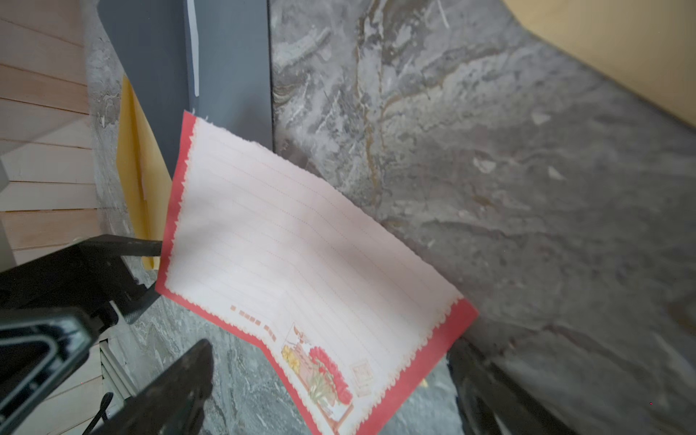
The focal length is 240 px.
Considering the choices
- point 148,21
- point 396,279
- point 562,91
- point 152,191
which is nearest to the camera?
point 562,91

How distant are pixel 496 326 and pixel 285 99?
0.147 m

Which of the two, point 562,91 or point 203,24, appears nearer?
point 562,91

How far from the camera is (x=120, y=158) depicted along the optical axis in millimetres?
268

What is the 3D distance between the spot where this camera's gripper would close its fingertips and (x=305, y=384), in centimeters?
7.3

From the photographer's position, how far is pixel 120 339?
0.407 metres

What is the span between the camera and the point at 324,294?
0.441 ft

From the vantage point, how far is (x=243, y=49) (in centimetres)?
16.4

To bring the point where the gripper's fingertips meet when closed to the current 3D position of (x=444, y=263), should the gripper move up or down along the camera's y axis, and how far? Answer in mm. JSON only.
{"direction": "up", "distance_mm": 32}

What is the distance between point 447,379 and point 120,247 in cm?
21.0

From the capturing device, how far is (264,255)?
154 mm

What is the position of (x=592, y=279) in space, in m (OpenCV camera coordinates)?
(0.078, 0.018, 0.074)

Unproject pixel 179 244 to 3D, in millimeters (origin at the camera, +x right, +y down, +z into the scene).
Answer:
(-105, 19, 165)

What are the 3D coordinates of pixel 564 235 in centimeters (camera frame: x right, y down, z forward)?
(7.3, 0.6, 7.7)

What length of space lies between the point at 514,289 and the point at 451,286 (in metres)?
0.021

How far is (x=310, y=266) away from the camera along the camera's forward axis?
5.50 inches

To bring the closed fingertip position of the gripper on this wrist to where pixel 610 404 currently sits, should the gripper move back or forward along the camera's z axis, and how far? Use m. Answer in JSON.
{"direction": "back", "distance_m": 0.022}

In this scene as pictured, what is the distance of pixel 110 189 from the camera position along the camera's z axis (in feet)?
1.294

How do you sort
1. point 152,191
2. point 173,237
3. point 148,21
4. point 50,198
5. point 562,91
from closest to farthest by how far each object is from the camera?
1. point 562,91
2. point 173,237
3. point 148,21
4. point 152,191
5. point 50,198

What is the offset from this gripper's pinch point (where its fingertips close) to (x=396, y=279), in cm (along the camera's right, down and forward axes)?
(2.8, -2.3, 1.6)

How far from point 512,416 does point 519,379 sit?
0.099 feet

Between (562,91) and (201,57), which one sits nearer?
(562,91)

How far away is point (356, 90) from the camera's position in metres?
0.117

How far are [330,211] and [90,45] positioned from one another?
1.848ft

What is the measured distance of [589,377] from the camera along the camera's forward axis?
0.247ft

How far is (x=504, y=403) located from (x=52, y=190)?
2.327 feet

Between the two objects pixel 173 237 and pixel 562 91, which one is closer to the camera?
pixel 562 91
